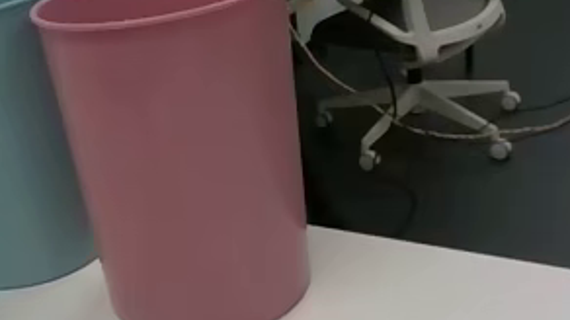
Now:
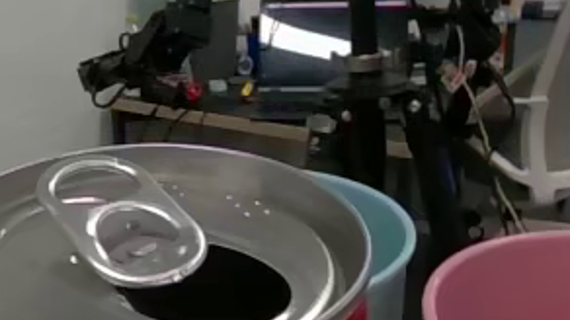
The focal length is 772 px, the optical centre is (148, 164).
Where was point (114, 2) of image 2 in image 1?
out of view
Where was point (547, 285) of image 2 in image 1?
out of view
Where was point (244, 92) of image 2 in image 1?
out of view
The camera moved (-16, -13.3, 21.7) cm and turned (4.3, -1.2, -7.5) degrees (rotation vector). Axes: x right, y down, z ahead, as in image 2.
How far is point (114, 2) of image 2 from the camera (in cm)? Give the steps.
In image 1: out of view, so can't triangulate
Depth: about 194.9 cm
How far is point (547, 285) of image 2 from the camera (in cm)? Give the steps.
In image 1: out of view, so can't triangulate
Depth: about 35.0 cm
